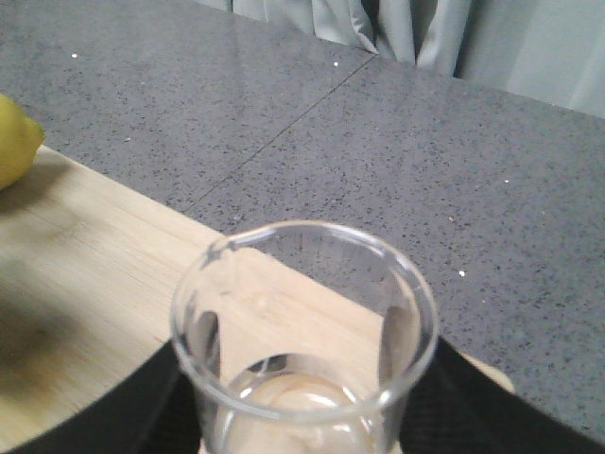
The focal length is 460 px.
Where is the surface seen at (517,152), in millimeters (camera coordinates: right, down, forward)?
(173, -52, 382)

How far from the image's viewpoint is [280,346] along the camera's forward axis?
119 mm

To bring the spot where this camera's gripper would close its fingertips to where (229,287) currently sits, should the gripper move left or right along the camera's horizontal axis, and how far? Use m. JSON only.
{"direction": "left", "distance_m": 0.018}

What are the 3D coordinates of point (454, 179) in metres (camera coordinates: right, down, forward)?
(0.112, -0.028, 0.352)

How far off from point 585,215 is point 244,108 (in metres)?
0.283

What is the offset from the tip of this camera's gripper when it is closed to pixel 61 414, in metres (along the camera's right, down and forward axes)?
(-0.101, 0.049, 0.075)

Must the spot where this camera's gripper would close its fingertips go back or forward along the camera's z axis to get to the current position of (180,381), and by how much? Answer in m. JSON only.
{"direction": "back", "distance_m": 0.034}

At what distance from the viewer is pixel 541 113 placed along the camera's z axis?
1.414ft

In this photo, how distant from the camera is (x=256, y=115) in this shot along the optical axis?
1.332ft

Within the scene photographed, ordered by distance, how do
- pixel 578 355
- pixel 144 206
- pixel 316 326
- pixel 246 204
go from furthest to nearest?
pixel 246 204, pixel 144 206, pixel 578 355, pixel 316 326

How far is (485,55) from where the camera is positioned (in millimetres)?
479

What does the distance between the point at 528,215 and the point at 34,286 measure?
30.9 centimetres

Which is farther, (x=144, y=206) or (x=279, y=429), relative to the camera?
(x=144, y=206)

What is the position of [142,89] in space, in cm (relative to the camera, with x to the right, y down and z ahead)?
(-15.1, -11.7, 42.9)

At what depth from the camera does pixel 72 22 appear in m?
0.536

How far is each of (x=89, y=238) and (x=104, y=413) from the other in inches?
8.44

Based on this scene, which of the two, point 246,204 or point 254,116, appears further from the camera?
point 254,116

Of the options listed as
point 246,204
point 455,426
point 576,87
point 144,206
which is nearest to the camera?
point 455,426

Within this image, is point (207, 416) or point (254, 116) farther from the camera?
point (254, 116)

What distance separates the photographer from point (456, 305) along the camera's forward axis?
0.864ft

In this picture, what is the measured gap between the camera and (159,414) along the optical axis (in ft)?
0.235

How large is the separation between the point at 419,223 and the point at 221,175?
0.146 m

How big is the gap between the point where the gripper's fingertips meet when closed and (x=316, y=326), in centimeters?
0.5

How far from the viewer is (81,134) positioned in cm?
37.1

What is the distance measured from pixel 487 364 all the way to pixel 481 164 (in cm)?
18.2

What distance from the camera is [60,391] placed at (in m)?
0.199

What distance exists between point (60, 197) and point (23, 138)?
0.040 metres
